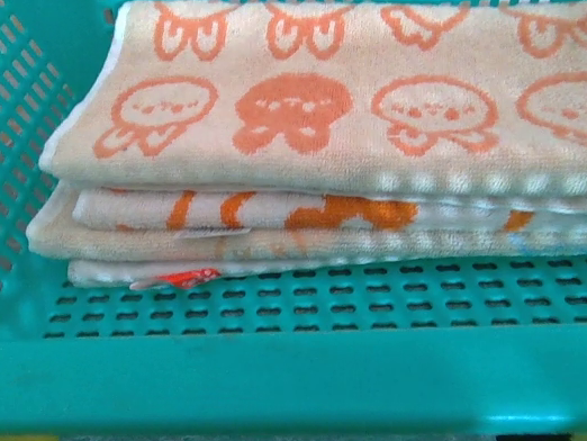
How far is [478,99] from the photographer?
183 mm

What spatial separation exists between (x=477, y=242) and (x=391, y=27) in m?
0.110

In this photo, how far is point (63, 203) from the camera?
0.611 feet

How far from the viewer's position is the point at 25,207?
20.4cm

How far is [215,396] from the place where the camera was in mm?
62

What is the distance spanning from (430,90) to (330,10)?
7.0cm

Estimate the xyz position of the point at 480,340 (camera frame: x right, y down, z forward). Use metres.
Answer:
(0.028, 0.018, 0.066)

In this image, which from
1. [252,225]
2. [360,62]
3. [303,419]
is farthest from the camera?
[360,62]

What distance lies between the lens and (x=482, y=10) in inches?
8.47

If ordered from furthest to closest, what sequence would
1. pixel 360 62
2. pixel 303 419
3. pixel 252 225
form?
pixel 360 62 → pixel 252 225 → pixel 303 419

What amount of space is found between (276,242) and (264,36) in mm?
108

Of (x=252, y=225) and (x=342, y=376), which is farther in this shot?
(x=252, y=225)

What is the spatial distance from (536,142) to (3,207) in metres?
0.221

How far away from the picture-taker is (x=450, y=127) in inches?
6.75

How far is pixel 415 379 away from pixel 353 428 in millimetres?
11

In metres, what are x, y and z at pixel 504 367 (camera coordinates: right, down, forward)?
(0.030, 0.021, 0.063)

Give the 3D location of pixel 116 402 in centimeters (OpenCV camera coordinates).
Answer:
(-2.6, 2.6, 6.2)

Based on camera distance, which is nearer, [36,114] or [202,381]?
[202,381]

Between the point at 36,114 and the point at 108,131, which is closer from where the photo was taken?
the point at 108,131

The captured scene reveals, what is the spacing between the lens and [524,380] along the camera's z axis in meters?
0.062

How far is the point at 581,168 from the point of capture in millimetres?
158

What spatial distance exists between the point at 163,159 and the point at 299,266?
0.068 m

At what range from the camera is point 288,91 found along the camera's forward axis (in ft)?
0.643
